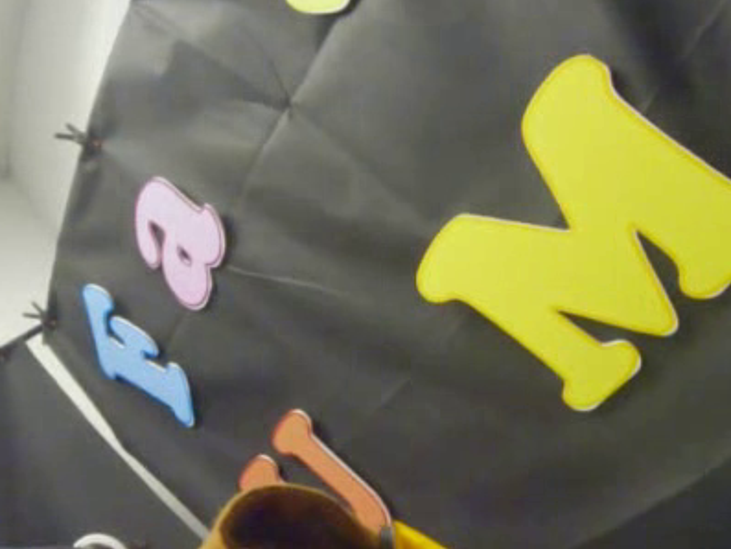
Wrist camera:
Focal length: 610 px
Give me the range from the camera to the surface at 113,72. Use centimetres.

approximately 89.0 centimetres

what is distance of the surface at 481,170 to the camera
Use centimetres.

approximately 61.5 centimetres

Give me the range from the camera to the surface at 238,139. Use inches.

approximately 31.3 inches

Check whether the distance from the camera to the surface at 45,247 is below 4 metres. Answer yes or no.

yes

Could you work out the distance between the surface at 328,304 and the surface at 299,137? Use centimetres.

approximately 25.2 centimetres

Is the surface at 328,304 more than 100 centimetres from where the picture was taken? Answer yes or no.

no

